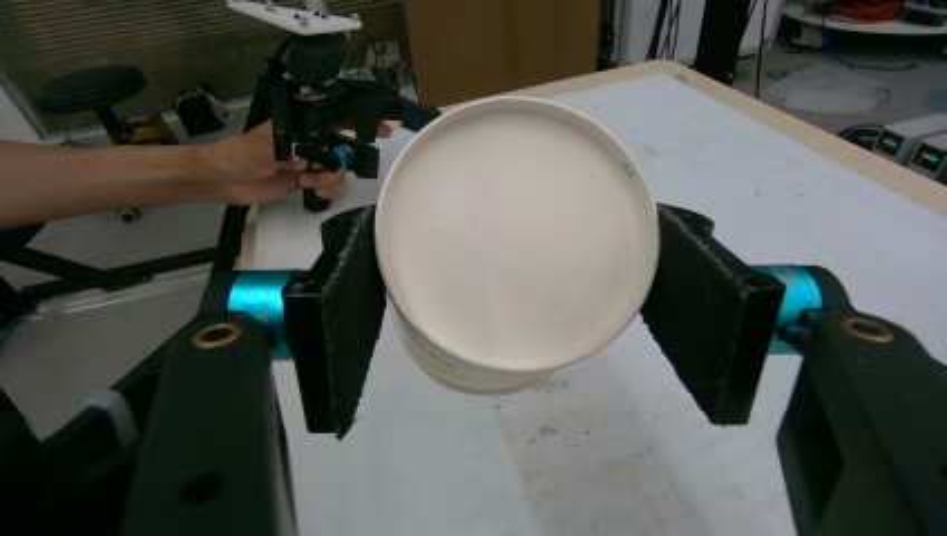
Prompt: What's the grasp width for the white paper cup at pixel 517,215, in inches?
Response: 2.2 inches

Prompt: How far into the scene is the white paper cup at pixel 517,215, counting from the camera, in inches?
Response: 3.8 inches

